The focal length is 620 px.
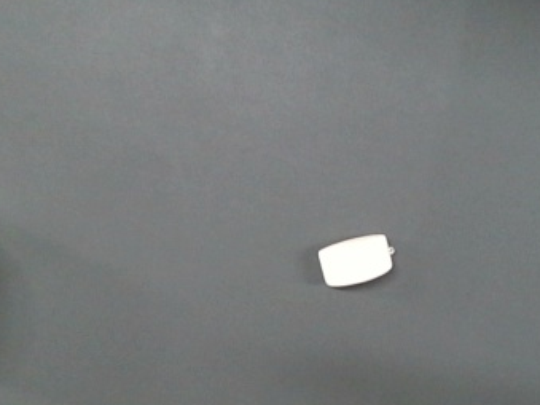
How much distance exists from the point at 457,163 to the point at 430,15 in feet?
0.430

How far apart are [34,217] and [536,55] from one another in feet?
1.574

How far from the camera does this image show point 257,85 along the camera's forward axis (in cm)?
56.9

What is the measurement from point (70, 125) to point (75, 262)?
0.419 ft

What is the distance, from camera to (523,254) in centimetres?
55.7

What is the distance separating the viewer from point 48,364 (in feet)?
1.954

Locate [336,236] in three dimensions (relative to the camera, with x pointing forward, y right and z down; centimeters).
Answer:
(57.0, 6.2, 3.2)

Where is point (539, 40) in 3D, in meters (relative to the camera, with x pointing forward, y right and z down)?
(0.549, 0.235, -0.140)

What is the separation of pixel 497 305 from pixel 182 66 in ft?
1.189

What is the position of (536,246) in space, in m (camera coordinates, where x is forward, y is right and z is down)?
(0.556, 0.243, 0.040)

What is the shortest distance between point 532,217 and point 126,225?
374mm

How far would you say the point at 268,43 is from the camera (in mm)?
567

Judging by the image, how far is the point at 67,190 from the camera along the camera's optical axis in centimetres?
58.6

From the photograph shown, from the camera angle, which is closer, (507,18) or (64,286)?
(507,18)

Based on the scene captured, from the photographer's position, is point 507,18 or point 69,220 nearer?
point 507,18

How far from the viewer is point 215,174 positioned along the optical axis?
0.575 meters

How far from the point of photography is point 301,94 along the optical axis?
56.7cm

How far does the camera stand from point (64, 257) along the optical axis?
589mm

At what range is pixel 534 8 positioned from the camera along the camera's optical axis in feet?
1.800

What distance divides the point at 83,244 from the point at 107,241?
0.023 metres
